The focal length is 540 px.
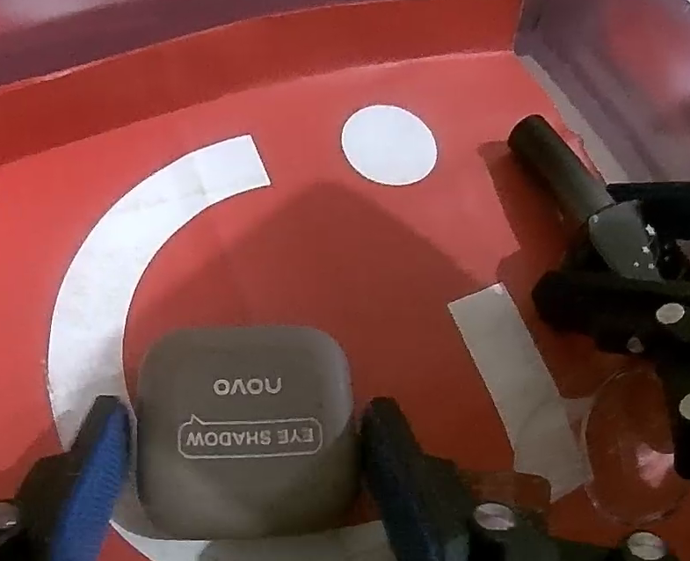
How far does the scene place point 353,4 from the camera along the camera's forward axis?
163 mm

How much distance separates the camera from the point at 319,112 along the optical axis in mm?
174

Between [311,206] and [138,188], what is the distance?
5.2cm

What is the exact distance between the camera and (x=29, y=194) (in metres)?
0.141

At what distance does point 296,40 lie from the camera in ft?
0.538

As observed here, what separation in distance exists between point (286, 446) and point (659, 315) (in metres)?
0.090

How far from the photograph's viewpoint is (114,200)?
14.7cm

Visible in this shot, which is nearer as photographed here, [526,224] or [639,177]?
[526,224]

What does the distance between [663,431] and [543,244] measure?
0.074 metres

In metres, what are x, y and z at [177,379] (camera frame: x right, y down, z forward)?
(-0.035, 0.021, 0.110)

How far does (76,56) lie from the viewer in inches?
5.43

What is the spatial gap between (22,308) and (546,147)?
166mm

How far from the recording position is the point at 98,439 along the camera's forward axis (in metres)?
0.092

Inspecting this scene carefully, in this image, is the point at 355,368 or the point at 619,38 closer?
the point at 355,368

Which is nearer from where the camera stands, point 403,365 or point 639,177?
point 403,365

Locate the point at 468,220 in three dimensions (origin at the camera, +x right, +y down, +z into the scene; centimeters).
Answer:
(3.9, -1.9, 16.9)

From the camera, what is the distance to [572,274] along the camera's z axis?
0.141 metres

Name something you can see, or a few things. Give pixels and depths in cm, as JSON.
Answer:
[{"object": "grey eye shadow case", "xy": [243, 437], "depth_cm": 10.7}]
